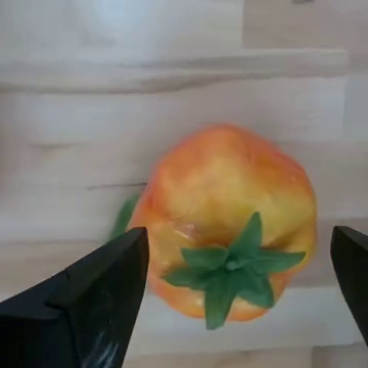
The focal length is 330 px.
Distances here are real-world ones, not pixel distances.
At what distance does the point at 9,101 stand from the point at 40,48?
3.0 centimetres

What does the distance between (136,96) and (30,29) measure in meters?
0.055

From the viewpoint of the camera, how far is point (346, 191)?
17.2 centimetres

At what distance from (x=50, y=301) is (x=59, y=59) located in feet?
0.425

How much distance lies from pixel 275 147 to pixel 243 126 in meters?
0.020

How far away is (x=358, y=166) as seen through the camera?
0.168 metres

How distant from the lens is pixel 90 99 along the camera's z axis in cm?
16.4

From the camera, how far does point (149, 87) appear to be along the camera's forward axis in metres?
0.161

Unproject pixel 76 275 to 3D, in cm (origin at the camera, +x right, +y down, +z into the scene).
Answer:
(-2.3, 2.0, 7.3)

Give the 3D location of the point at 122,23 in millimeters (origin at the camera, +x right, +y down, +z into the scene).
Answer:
(-27, -74, 154)

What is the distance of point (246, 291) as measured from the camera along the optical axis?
0.372 ft

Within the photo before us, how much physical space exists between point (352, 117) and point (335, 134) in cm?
1.1

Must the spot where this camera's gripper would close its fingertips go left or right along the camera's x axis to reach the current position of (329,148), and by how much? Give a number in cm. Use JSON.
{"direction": "right", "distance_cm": 5.6}

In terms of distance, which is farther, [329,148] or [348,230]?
[329,148]

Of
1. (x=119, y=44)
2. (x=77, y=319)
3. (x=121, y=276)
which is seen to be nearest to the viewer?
(x=77, y=319)

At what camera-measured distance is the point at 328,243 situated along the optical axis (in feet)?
0.596

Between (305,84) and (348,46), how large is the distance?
0.086 feet

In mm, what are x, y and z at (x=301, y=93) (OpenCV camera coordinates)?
(58, -45, 160)

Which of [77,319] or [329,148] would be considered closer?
[77,319]

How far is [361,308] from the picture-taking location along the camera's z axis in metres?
0.086

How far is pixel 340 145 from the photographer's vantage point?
0.543 feet

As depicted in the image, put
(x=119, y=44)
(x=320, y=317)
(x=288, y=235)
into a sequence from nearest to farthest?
(x=288, y=235)
(x=119, y=44)
(x=320, y=317)

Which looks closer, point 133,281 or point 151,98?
point 133,281

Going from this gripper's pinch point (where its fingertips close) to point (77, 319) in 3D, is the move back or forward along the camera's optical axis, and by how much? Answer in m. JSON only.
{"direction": "back", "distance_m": 0.044}

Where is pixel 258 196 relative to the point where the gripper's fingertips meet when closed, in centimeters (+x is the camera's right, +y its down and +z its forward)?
(0.6, -1.5, 0.6)

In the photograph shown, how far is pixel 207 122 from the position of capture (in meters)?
0.165

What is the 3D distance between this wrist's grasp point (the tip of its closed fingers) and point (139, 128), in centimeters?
8.6
